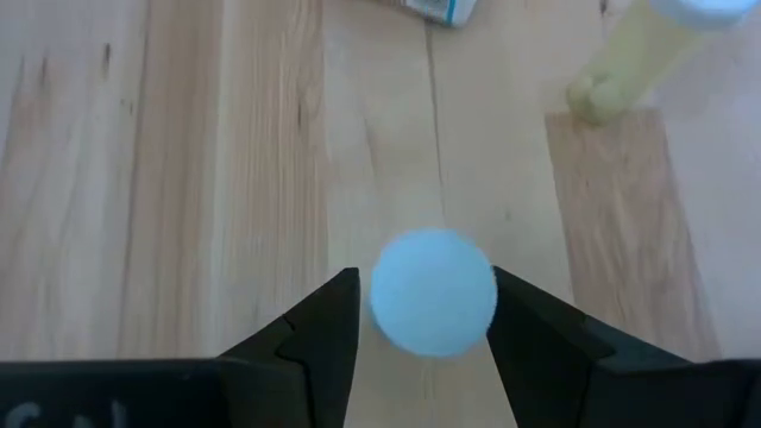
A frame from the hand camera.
the white-capped bottle located at (661,29) from gripper fingertips (centimetres): 9.8
side shift to align with the white cap located at (704,19) (centimetres; positive means right): +6.9
forward end effector travel left to the white cap located at (704,19) (centimetres): 0.9
